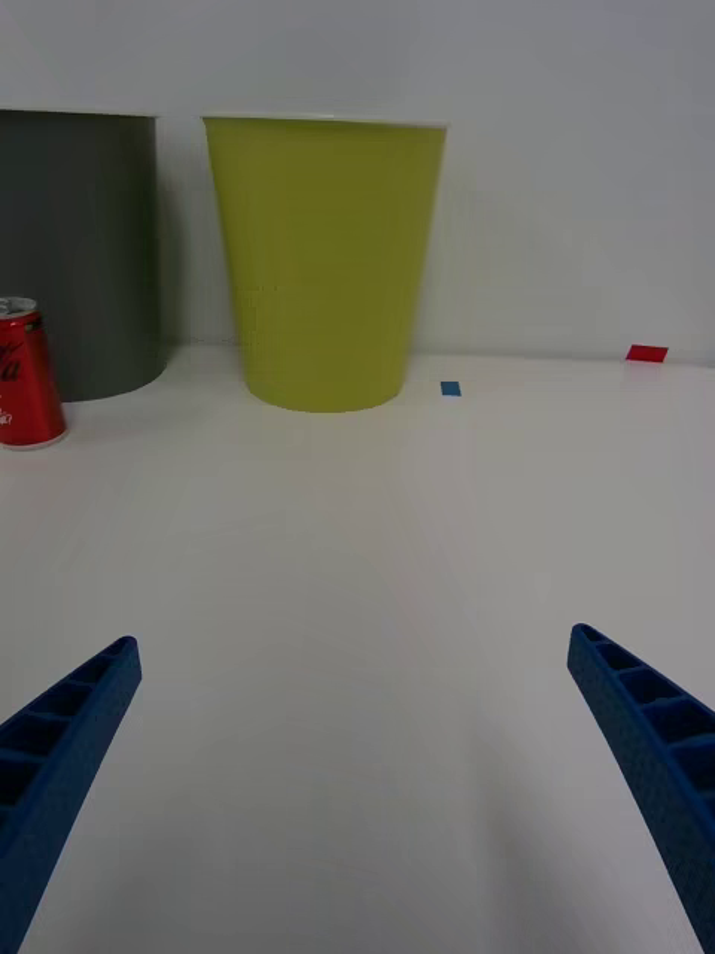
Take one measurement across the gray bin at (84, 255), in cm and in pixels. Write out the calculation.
Actual size ~ 22.7 cm
Edges: (72, 114), (88, 400)
Size in pixels = sqrt((88 - 72)**2 + (400 - 114)**2) = 286 px
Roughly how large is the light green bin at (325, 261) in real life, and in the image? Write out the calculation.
Actual size ~ 22.9 cm
Edges: (316, 412), (324, 118)
Size in pixels = sqrt((324 - 316)**2 + (412 - 118)**2) = 294 px
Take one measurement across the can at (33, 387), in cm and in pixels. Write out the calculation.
Actual size ~ 10.7 cm
Edges: (33, 300), (33, 444)
Size in pixels = 444 - 300 = 144 px
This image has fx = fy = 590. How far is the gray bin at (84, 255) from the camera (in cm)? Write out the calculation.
Depth = focal length * actual size / size in pixels = 590 * 22.7 / 286 = 46.8 cm
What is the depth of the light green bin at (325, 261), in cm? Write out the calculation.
Depth = focal length * actual size / size in pixels = 590 * 22.9 / 294 = 46.0 cm
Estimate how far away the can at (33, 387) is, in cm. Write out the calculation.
Depth = focal length * actual size / size in pixels = 590 * 10.7 / 144 = 43.8 cm
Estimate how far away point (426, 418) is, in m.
0.523
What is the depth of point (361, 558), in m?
0.350
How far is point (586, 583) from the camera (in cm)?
33.8
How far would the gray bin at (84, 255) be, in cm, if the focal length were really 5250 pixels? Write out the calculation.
Depth = focal length * actual size / size in pixels = 5250 * 22.7 / 286 = 416.7 cm
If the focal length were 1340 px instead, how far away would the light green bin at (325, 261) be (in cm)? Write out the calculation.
Depth = focal length * actual size / size in pixels = 1340 * 22.9 / 294 = 104.4 cm
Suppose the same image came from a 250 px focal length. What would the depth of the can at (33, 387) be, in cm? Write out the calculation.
Depth = focal length * actual size / size in pixels = 250 * 10.7 / 144 = 18.6 cm
